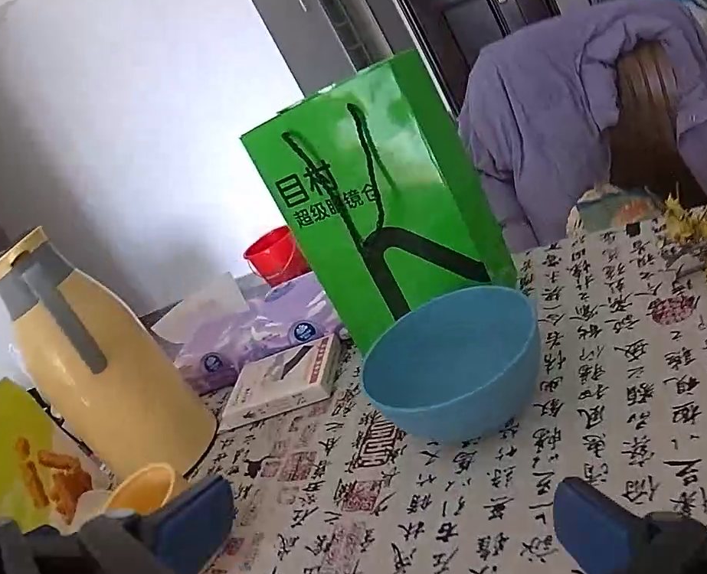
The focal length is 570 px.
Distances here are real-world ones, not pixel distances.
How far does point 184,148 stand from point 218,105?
1.124ft

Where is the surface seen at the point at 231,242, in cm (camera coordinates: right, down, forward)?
(-69.6, -25.8, 321.3)

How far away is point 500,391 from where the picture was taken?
36.7 cm

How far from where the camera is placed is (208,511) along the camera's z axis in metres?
0.118

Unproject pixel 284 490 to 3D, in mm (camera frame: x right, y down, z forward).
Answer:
(-63, 179, 479)

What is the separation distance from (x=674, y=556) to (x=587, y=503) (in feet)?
0.132

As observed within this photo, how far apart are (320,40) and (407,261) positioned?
2.825 m

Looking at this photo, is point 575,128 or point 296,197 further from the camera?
point 575,128

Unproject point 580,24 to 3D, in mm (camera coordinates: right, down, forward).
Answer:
(418, -513, 946)

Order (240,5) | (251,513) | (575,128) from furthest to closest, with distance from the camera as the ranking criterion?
(240,5) > (575,128) > (251,513)

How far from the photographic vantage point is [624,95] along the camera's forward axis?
0.927 m

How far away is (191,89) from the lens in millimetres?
2761

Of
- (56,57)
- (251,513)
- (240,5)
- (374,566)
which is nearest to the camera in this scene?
(374,566)

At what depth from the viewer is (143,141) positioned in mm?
3011

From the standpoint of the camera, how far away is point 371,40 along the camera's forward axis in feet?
12.406

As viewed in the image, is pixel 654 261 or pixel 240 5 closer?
pixel 654 261

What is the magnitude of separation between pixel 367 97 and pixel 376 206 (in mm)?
101

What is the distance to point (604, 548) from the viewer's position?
0.316 feet

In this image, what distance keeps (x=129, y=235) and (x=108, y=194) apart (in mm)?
301

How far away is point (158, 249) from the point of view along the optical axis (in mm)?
3405

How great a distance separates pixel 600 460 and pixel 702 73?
32.53 inches

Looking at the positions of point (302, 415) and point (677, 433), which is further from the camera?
point (302, 415)

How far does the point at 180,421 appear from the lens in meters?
0.583
